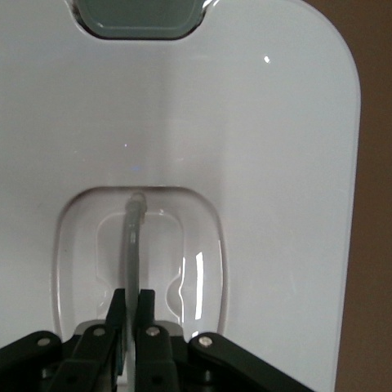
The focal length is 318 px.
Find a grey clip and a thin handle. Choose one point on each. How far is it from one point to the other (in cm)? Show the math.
Grey clip: pixel (139, 18), depth ≈ 15.2 cm
Thin handle: pixel (132, 245), depth ≈ 16.6 cm
Difference across the image ≈ 11.1 cm
Depth difference = 16.6 − 15.2 = 1.4 cm
Total distance = √(difference across the image² + depth difference²) = √(11.1² + 1.4²) = 11.2 cm
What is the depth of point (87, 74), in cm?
15.9
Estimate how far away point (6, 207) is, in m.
0.171
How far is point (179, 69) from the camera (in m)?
0.158
